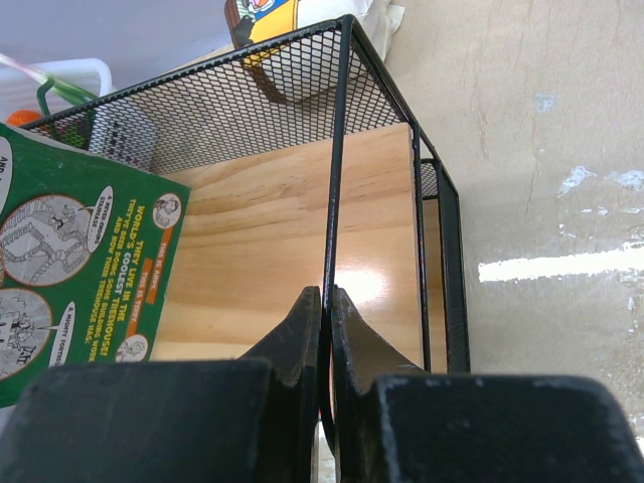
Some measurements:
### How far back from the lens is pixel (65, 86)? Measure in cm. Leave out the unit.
46.5

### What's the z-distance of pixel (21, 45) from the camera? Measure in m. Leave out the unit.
0.487

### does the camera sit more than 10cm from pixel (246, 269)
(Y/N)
Y.

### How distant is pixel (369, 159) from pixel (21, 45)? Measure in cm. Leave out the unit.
53.2

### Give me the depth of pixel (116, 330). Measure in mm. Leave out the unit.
233

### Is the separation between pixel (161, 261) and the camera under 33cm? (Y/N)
Y.

